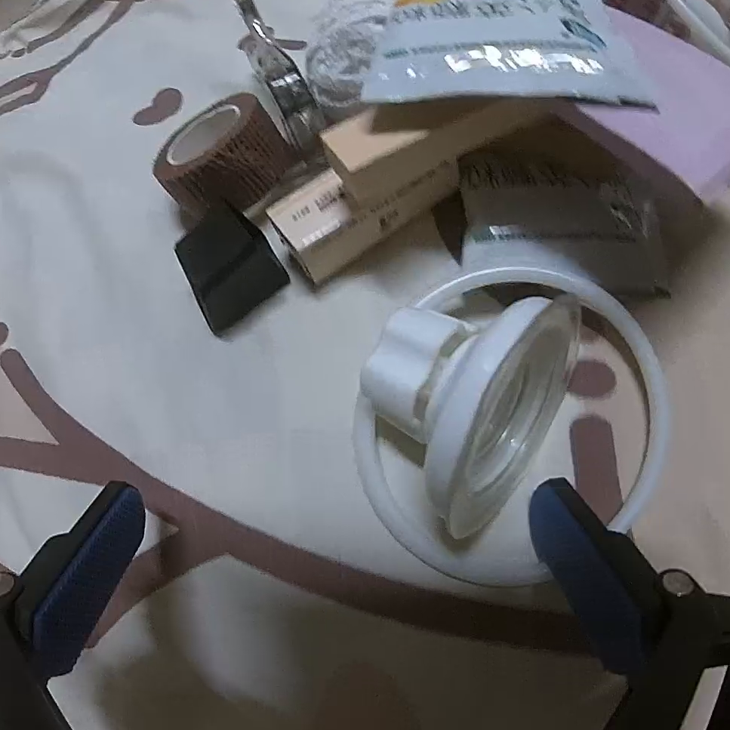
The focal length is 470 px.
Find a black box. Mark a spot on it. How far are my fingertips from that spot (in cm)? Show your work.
Where the fingertips would meet: at (333, 477), depth ≈ 13.1 cm
Black box: at (229, 270), depth ≈ 11.9 cm
Forward = object depth - fingertip depth = 11.9 - 13.1 = -1.2 cm
Right of the fingertips ≈ -2.7 cm
Down from the fingertips ≈ -5.7 cm
Straight-line distance = √(forward² + right² + down²) = √((-1.2)² + (-2.7)² + (-5.7)²) = 6.4 cm
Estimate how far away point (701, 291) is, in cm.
10.1
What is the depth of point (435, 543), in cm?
10.3
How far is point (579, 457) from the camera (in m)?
0.100
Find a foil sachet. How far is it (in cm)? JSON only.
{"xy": [497, 33], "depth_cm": 8.4}
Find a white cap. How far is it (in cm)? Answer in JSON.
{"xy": [457, 409], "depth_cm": 7.9}
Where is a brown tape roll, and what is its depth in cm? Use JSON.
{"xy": [217, 158], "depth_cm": 12.0}
